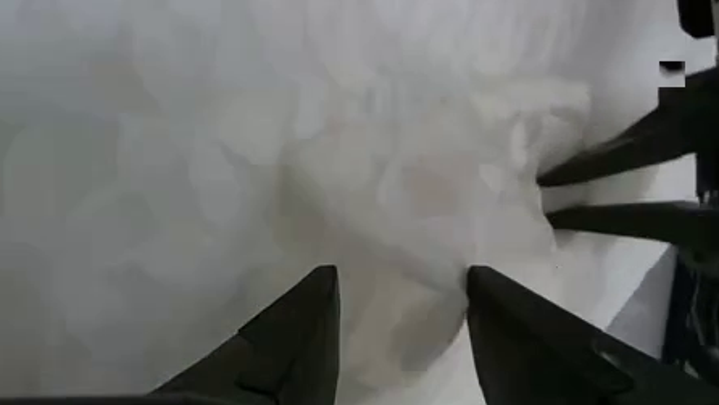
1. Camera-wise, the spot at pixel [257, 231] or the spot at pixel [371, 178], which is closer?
The spot at pixel [257, 231].
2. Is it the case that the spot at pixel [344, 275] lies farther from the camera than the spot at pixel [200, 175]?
Yes
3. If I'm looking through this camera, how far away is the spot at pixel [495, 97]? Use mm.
196 millimeters, roughly.
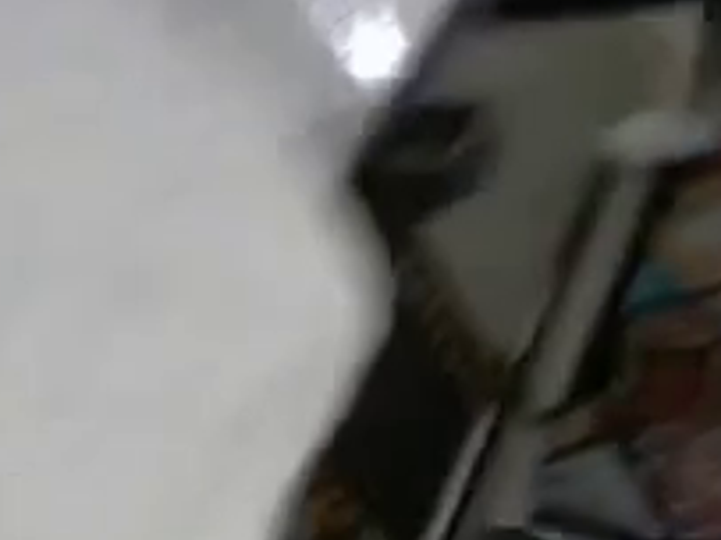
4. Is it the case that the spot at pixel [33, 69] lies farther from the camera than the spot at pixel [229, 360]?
No
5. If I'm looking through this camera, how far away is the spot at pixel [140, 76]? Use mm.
297 millimeters, roughly.
